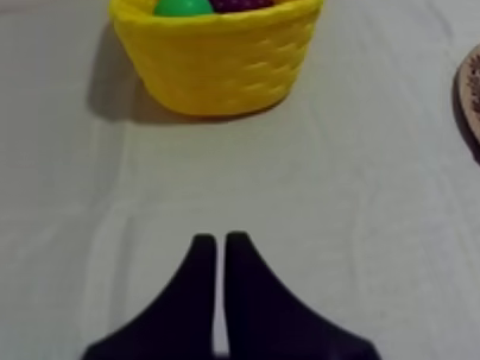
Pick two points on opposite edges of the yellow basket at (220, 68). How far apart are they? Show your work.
Real size ≈ 17.3 cm
Edges: (112, 21), (316, 21)
Apparent size = 316 − 112 = 204 px
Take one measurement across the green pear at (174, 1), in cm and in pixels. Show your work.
Real size ≈ 5.4 cm
Edges: (157, 1), (208, 1)
Apparent size = 208 − 157 = 51 px
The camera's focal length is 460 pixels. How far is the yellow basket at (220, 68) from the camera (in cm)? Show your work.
Distance from the camera = focal length × real size / apparent size = 460 × 17.3 / 204 = 39.0 cm
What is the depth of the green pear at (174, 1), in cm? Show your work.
Distance from the camera = focal length × real size / apparent size = 460 × 5.4 / 51 = 48.7 cm
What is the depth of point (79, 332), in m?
0.289
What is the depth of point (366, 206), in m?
0.338
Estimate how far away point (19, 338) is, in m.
0.289
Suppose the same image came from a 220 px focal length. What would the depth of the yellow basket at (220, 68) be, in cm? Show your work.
Distance from the camera = focal length × real size / apparent size = 220 × 17.3 / 204 = 18.7 cm
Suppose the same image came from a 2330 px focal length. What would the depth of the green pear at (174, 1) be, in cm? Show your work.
Distance from the camera = focal length × real size / apparent size = 2330 × 5.4 / 51 = 246.7 cm
